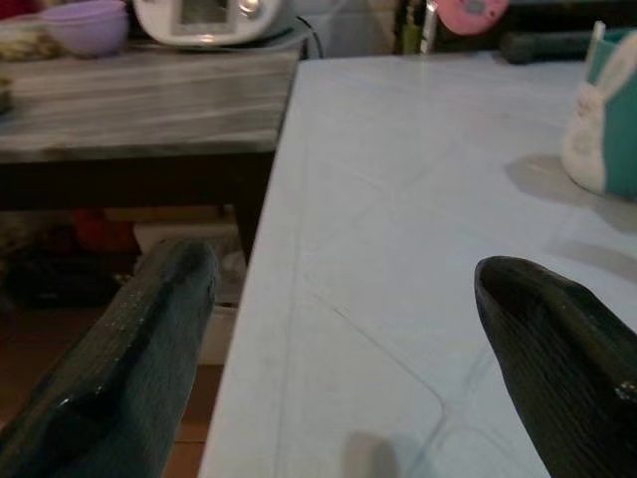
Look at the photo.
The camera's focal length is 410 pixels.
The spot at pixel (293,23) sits 850 mm from the camera.
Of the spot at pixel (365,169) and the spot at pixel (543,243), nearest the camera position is the spot at pixel (543,243).
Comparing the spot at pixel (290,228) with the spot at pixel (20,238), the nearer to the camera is the spot at pixel (290,228).
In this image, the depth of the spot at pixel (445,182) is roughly 308 mm.
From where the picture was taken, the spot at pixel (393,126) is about 409 mm away.
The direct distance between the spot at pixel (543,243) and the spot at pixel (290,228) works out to 155 mm.
